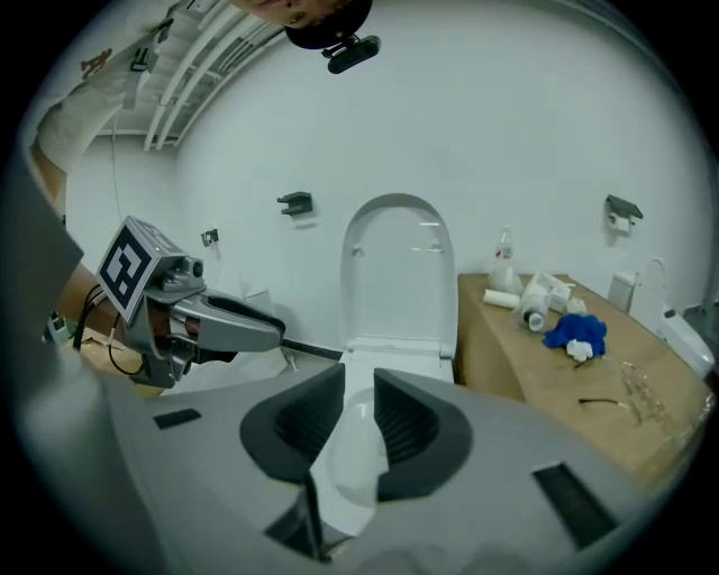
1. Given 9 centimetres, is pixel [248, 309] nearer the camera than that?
nope
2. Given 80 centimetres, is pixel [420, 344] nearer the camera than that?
yep
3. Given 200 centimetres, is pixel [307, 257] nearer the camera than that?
yep
